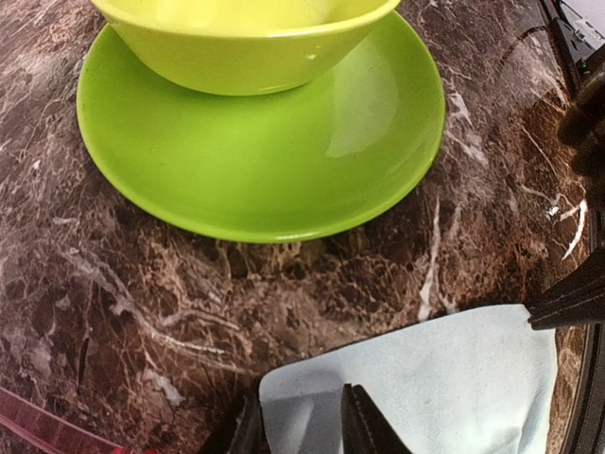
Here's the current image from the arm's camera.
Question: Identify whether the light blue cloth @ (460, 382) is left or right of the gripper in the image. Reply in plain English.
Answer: With respect to the fingers, the light blue cloth @ (460, 382) is located on the right.

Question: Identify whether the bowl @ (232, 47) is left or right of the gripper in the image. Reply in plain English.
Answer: With respect to the fingers, the bowl @ (232, 47) is located on the left.

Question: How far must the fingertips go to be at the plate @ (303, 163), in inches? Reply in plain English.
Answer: The distance from the fingertips to the plate @ (303, 163) is 3.2 inches.

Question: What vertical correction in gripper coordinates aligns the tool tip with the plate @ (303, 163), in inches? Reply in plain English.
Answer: The up/down offset of the plate @ (303, 163) from the tool axis, in the gripper frame, is 2.4 inches up.

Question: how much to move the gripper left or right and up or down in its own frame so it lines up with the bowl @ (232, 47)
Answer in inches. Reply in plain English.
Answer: In gripper coordinates, pointing the fingers straight at the bowl @ (232, 47) calls for a shift of 0.7 inches left and 3.9 inches up.

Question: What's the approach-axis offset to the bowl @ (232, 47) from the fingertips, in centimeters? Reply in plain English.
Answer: The fingertips would draw even with the bowl @ (232, 47) after a forward move of 2.0 centimeters.

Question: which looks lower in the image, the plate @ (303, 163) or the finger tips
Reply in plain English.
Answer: The finger tips are lower in the image.

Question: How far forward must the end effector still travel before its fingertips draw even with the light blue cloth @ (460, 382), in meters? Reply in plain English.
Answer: Looking down the gripper's axis, the fingertips are behind the light blue cloth @ (460, 382) by 0.009 meters.

